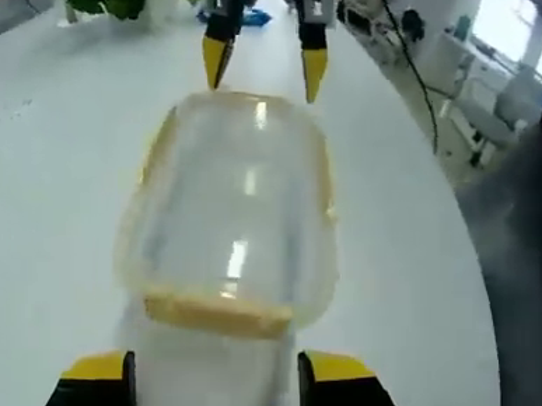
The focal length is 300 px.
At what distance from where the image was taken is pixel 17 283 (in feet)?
0.496

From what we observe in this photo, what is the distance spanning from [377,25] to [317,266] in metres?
3.621

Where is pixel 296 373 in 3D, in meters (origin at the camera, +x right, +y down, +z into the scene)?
(0.020, 0.107, 0.166)

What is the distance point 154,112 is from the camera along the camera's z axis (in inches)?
12.44

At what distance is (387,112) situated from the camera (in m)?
0.442

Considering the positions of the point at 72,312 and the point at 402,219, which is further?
the point at 402,219

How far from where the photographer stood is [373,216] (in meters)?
0.273

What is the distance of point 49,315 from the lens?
0.480 ft

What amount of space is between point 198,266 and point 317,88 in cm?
17.0

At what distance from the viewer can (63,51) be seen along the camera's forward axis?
436 mm

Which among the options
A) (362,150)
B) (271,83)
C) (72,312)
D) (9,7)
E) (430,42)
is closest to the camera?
(72,312)

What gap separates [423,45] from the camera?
3001 millimetres

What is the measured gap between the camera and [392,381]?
17.2 centimetres

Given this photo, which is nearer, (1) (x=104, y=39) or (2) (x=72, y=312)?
(2) (x=72, y=312)

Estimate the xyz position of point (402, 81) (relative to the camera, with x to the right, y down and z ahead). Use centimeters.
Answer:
(154.4, -135.2, 294.2)

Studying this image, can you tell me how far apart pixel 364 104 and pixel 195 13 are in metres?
0.566

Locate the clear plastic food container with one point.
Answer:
(237, 216)

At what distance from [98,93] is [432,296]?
0.450 m
